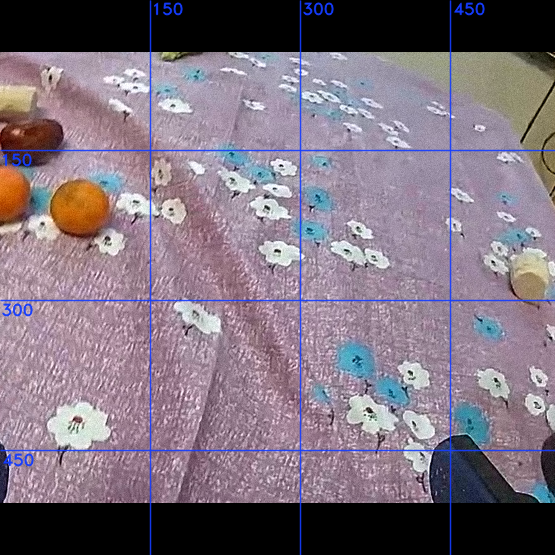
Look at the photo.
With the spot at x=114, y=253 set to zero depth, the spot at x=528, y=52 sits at 971 millimeters.
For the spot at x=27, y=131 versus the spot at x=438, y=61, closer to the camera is the spot at x=27, y=131.
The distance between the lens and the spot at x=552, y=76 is 1264 millimeters.
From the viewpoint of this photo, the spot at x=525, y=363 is 323 millimeters away.
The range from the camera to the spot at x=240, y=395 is 225 millimeters.
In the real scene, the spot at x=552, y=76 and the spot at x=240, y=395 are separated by 1485 millimeters, point to point.
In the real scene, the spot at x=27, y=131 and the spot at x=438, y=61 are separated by 1308 millimeters, point to point.
